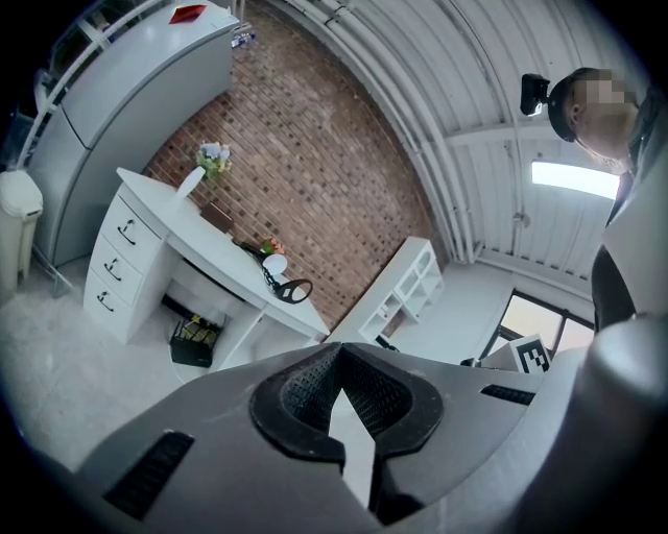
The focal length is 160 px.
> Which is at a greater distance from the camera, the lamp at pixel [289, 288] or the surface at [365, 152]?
surface at [365, 152]
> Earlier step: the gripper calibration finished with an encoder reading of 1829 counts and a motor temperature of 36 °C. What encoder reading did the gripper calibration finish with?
1829 counts
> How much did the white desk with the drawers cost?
I can't tell what the desk cost from a photo.
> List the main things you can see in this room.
White desk, vase of flowers, grey cabinet, white shelf, trash bin, black basket, window, person, gripper
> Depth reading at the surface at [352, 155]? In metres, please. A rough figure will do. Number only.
1.2
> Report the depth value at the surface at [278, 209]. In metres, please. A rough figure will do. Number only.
1.1
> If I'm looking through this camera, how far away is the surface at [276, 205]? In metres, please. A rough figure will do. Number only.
1.0
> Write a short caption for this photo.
Gripper's view of a white desk by a brick wall
